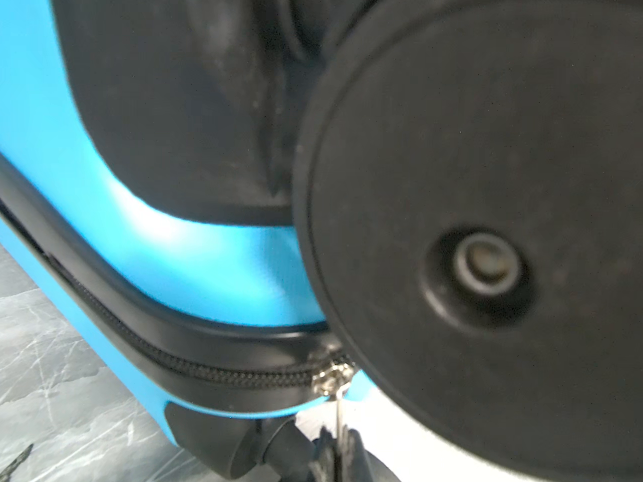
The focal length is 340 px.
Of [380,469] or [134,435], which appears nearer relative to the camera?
[380,469]

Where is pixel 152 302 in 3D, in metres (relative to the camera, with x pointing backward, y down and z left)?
(-0.091, 0.015, 0.044)

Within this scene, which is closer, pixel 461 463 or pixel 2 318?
pixel 461 463

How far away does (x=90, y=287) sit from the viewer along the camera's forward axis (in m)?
0.10

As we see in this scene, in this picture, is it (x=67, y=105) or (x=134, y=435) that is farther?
(x=134, y=435)

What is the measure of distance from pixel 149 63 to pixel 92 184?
0.123 feet

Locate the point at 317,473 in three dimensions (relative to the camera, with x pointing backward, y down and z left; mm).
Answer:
(-72, 48, 1)

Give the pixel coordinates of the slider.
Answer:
(332, 375)

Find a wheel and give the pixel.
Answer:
(583,225)

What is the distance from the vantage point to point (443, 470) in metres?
0.19

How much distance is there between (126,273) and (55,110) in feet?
0.12

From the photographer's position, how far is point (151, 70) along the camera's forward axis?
0.200 feet

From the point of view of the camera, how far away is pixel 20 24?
7.6cm

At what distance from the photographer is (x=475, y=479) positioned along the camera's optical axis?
0.624 feet

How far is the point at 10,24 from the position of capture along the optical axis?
3.04 inches

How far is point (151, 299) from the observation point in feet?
0.30

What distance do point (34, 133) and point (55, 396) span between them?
17.0 centimetres

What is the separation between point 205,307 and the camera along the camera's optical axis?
0.287 ft

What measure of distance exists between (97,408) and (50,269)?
11.6 centimetres
